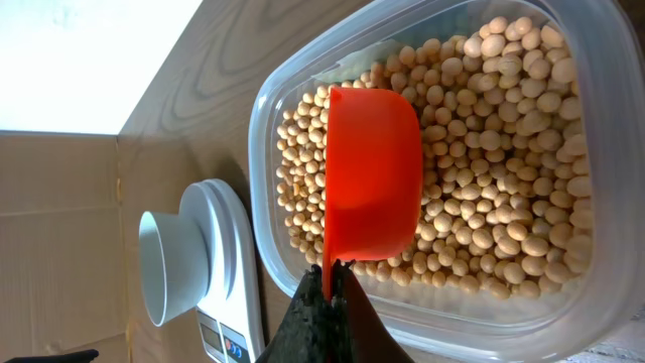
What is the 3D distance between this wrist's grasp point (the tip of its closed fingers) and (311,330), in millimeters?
28

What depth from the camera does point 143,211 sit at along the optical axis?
29.34 inches

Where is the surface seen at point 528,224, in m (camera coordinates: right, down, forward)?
(0.069, 0.015, 0.107)

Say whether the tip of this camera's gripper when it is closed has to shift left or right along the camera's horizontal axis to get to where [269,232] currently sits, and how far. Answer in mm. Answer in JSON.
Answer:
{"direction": "left", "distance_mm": 27}

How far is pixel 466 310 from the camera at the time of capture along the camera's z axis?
0.108 m

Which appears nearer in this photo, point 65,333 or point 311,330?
point 311,330

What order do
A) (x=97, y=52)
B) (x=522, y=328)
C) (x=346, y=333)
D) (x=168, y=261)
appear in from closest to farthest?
(x=346, y=333) → (x=522, y=328) → (x=168, y=261) → (x=97, y=52)

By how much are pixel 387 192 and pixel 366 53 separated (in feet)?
0.222

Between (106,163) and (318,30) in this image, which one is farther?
(106,163)

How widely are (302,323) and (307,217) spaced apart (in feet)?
0.357

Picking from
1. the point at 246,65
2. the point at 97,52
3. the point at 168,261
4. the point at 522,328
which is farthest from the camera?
the point at 97,52

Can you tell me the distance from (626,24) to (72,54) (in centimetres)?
69.2

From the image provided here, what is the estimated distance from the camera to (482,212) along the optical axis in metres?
0.122

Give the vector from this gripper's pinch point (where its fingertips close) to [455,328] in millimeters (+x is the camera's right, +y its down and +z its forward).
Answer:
(42, 10, 4)

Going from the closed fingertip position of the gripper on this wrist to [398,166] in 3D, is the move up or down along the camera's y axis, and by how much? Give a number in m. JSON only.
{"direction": "up", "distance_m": 0.039}

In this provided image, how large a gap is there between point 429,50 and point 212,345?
420 millimetres

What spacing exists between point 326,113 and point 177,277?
0.775ft

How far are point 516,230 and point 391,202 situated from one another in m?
0.046

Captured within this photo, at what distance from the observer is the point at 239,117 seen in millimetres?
358

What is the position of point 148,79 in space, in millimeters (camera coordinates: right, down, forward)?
(-345, -203, 656)

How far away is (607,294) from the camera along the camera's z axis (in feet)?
0.223

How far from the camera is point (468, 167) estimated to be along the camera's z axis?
0.406 ft

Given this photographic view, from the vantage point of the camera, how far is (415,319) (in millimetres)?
111

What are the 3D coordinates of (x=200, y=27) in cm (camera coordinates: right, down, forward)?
(-16.1, -20.6, 44.0)

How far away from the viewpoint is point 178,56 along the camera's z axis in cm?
51.4

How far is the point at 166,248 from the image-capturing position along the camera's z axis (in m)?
0.307

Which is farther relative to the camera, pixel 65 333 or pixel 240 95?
pixel 65 333
